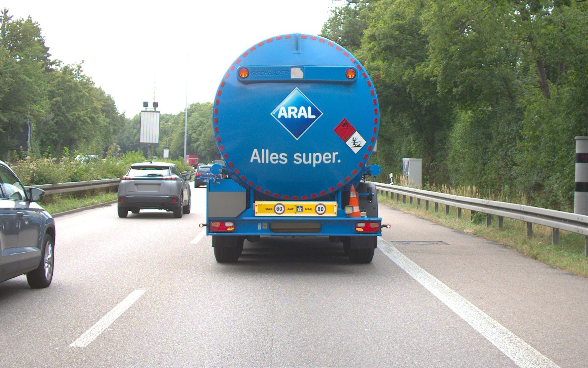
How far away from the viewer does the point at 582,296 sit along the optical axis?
12595 millimetres

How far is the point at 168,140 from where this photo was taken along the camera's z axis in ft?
229

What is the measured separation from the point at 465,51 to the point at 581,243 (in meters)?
19.3

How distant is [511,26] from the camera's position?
2927 cm

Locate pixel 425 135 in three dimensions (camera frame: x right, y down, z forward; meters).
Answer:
(7.32, -2.44, 57.41)

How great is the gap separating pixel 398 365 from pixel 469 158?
39.5 m

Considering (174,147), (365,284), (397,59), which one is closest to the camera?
(365,284)

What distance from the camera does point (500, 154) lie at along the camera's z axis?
39.5m

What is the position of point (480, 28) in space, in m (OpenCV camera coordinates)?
(6.16, -4.91, 34.34)

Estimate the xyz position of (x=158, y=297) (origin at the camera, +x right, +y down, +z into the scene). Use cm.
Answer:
(-155, 135, 1218)

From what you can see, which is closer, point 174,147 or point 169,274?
point 169,274

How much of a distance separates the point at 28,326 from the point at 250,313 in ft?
7.75

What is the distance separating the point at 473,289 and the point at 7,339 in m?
6.26

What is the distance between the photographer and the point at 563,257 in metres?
17.3

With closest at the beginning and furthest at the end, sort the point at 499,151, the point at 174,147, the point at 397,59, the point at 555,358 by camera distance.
the point at 555,358 → the point at 499,151 → the point at 397,59 → the point at 174,147

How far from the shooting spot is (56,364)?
8156 mm

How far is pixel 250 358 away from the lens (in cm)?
854

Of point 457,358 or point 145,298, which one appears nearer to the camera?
point 457,358

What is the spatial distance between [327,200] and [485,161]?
29.2m

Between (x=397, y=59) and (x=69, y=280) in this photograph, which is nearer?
(x=69, y=280)

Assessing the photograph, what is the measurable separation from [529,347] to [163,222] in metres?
19.2

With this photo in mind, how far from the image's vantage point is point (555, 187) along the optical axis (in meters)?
30.1

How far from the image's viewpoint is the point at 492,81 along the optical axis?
36.3 m
